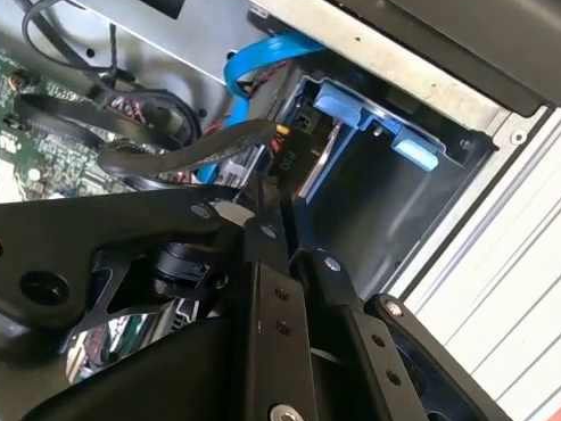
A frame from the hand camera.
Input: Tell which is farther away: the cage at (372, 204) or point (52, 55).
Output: point (52, 55)
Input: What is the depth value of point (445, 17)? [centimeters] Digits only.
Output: 13.7
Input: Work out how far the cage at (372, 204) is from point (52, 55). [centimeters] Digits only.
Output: 22.9
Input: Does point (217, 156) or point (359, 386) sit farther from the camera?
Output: point (217, 156)
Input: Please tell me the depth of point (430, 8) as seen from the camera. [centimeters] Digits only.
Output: 13.6
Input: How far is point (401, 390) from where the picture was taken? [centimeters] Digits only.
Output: 8.1
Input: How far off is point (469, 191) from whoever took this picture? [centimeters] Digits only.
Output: 15.9
